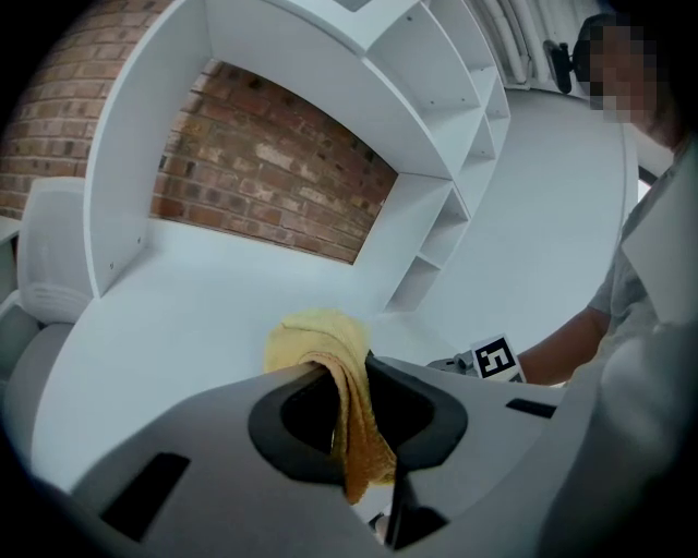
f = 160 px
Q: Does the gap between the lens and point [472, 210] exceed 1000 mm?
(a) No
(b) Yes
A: (a)
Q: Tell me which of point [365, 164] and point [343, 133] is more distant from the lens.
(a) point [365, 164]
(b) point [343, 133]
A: (a)
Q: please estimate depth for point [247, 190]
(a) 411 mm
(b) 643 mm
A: (a)
